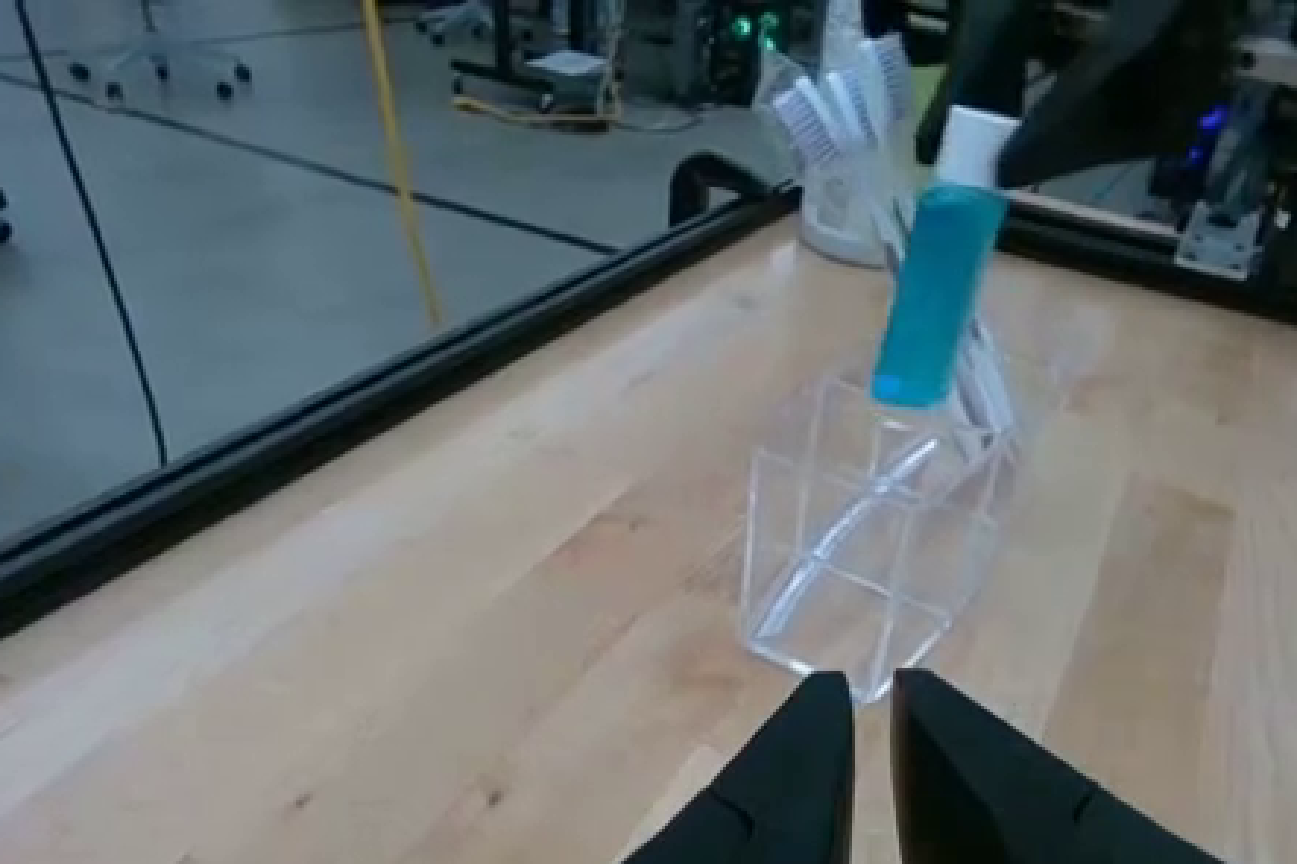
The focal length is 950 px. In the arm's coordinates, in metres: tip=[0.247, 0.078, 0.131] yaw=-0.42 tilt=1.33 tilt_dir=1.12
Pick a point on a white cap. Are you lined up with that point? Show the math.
White cap: pixel (976, 136)
Going straight down, the gripper lands: below the image
Offset right in the image ≈ 0.044 m
Offset up in the image ≈ 0.205 m
Image right, in the arm's axes = (cos(yaw), sin(yaw)) = (cos(-0.42), sin(-0.42)) = (0.913, -0.408)
Image up, in the arm's axes = (-sin(yaw), cos(yaw)) = (0.408, 0.913)
Move = offset right · image right + offset up · image up = 0.044 · (0.913, -0.408) + 0.205 · (0.408, 0.913) = (0.124, 0.169) m
Target = tip + move = (0.247, 0.078) + (0.124, 0.169) = (0.371, 0.247) m
Length of the move = √(0.124² + 0.169²) = 0.210 m
Lined up (within 0.02 m)? 0.210 ≥ 0.02, so no
